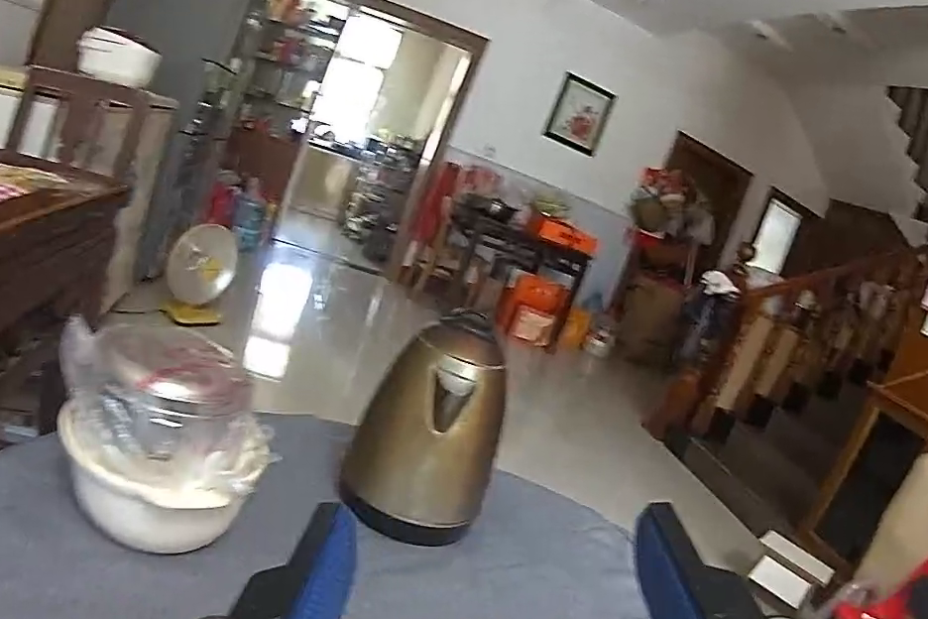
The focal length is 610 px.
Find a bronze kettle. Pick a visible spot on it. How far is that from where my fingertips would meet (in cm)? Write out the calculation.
Where the fingertips would meet: at (488, 517), depth ≈ 13.1 cm
Bronze kettle: at (417, 464), depth ≈ 58.6 cm
Ahead = object depth − fingertip depth = 58.6 − 13.1 = 45.5 cm
Right of the fingertips ≈ -6.9 cm
Down from the fingertips ≈ 6.8 cm
Total distance = √(ahead² + right² + down²) = √(45.5² + (-6.9)² + 6.8²) = 46.5 cm
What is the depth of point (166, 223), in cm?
245.0
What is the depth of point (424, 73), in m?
4.287
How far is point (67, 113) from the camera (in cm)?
114.2
